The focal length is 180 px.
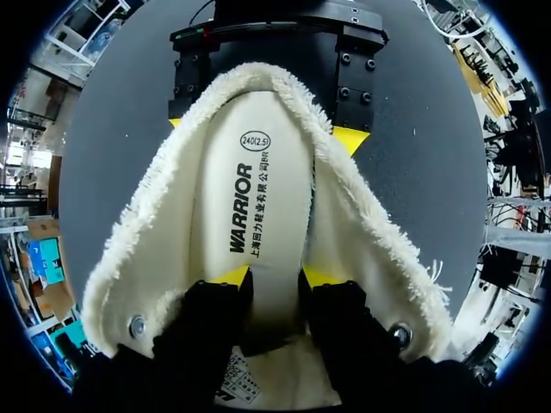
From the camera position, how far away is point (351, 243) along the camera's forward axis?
7.8 centimetres

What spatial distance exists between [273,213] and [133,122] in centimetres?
17.0

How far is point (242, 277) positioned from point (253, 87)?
103mm

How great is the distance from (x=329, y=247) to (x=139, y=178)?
161 millimetres

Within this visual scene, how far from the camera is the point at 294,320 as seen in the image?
94 mm

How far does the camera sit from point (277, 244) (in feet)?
0.32

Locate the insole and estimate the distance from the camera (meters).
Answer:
(258, 173), 0.096 meters

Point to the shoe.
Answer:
(146, 257)

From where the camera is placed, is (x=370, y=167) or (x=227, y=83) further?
(x=370, y=167)

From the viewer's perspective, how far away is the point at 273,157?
0.310 ft

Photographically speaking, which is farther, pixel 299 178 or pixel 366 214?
pixel 299 178

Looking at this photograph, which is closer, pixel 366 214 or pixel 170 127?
pixel 366 214

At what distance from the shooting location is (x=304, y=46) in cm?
11.5

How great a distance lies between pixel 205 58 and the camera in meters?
0.08

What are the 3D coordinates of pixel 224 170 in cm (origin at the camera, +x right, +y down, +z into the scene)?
(-2.9, -1.7, 9.6)

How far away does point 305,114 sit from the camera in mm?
79

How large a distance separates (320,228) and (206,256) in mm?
67

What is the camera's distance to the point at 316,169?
0.09m

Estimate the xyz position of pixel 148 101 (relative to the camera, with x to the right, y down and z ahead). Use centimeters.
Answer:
(-12.8, -9.9, 12.6)
